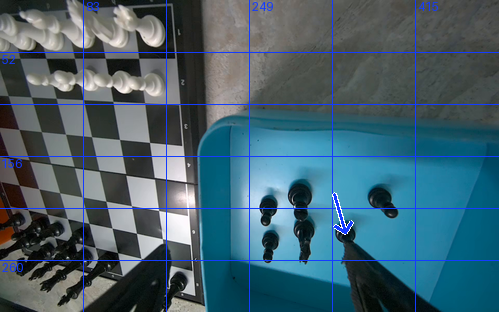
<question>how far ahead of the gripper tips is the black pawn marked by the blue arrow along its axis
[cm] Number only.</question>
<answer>4</answer>
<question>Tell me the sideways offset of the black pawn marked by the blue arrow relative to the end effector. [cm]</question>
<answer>right: 8</answer>
